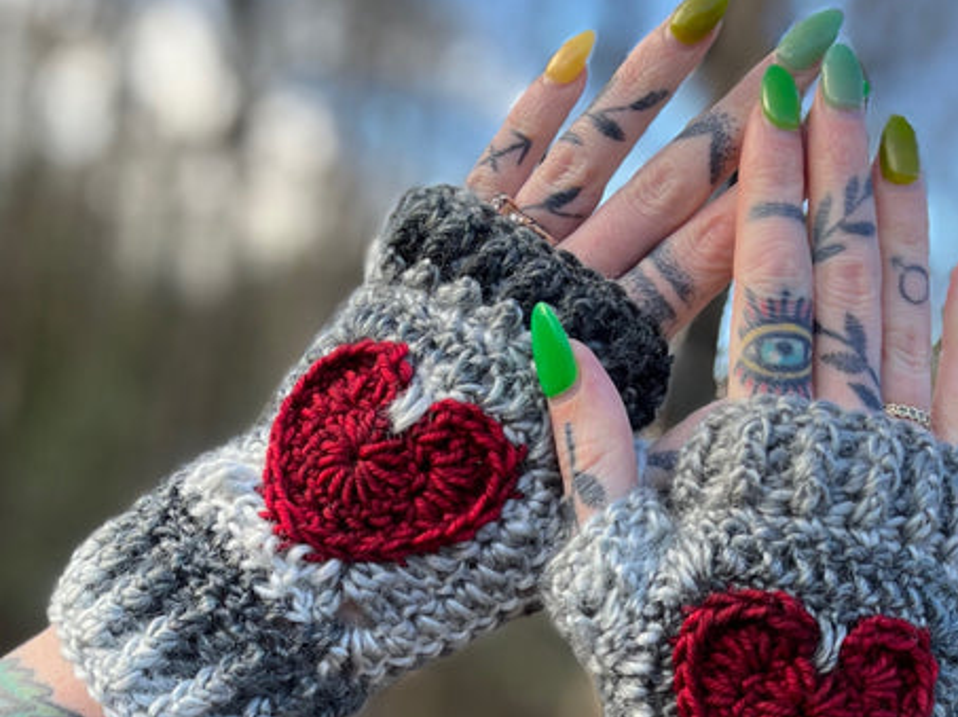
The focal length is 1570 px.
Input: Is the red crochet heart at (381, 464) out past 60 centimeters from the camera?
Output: no
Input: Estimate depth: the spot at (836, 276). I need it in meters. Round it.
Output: 0.43
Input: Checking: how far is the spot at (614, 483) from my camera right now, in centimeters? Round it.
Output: 41
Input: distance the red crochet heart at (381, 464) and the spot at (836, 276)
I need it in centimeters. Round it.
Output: 13
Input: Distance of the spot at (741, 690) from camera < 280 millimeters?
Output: no
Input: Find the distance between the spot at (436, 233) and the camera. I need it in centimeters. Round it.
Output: 43
